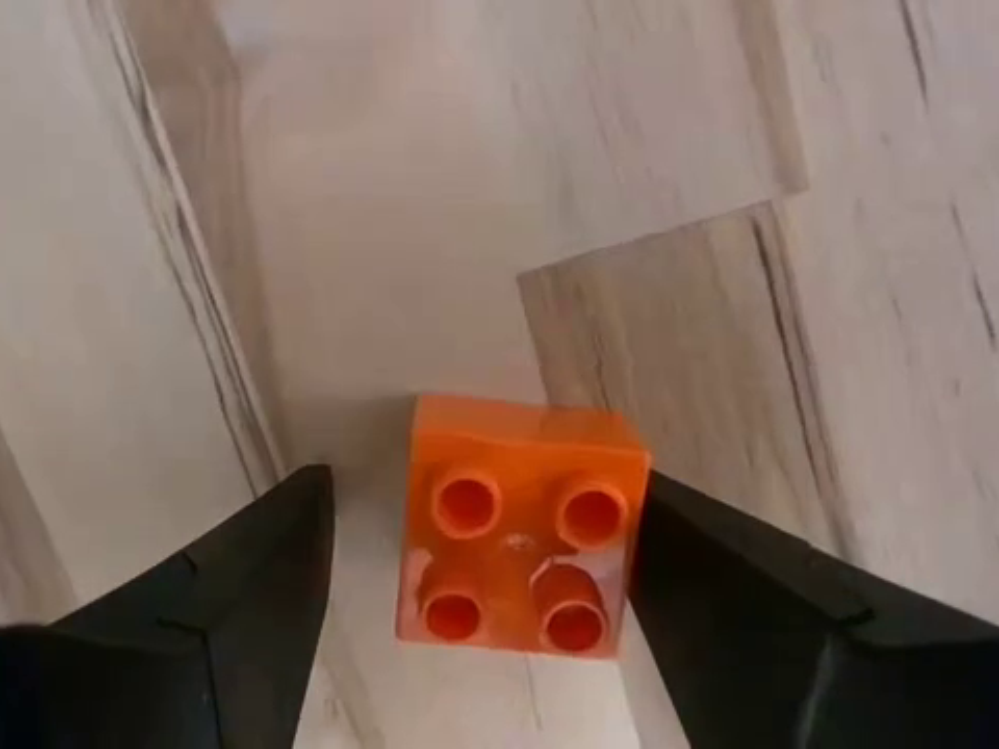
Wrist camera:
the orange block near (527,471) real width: 2.8cm
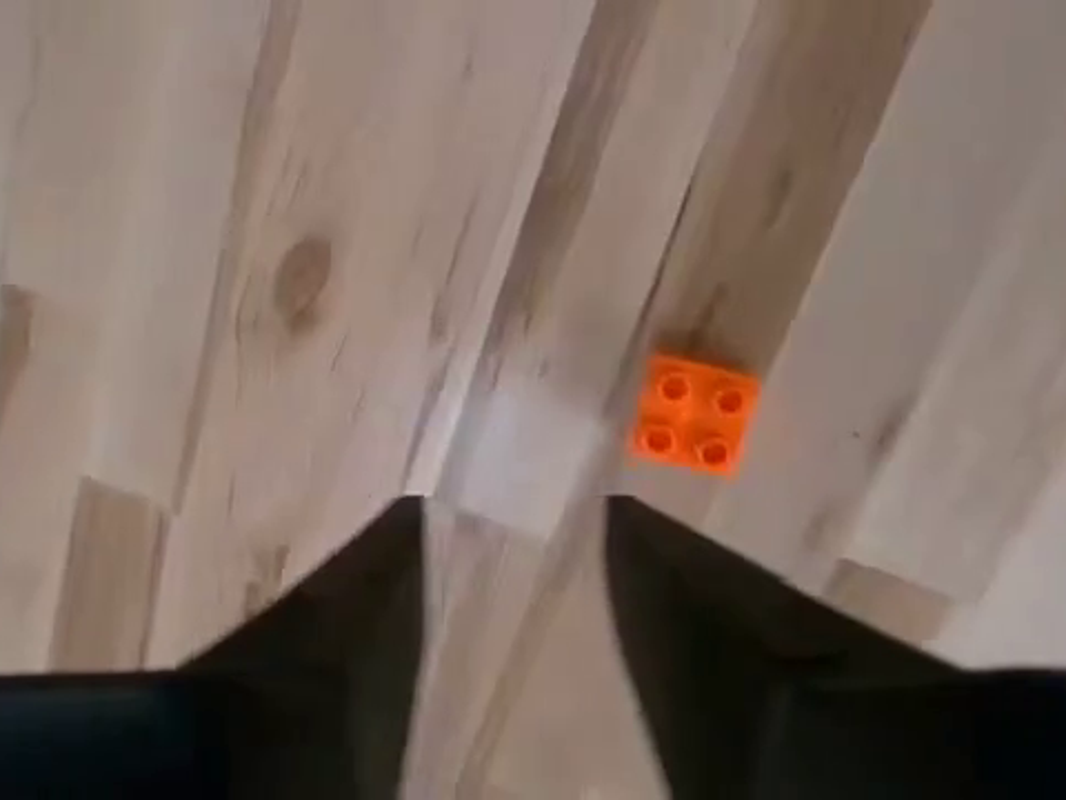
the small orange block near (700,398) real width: 3.2cm
